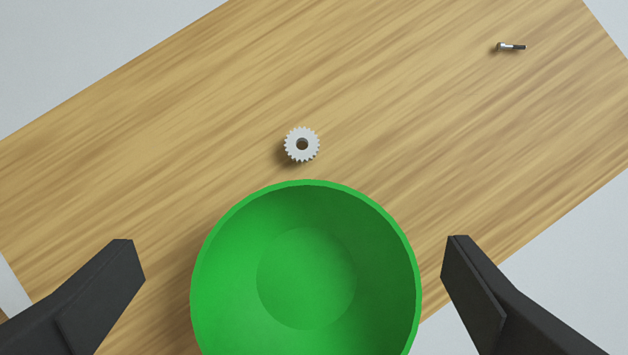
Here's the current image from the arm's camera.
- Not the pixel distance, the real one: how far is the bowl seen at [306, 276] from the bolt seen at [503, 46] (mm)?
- 190 mm.
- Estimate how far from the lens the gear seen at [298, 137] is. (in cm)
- 18.0 cm.
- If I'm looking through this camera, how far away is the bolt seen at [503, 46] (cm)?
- 19.4 cm.
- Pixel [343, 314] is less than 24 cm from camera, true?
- Yep.
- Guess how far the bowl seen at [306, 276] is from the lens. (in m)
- 0.180 m.
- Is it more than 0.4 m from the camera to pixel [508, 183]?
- Nope.
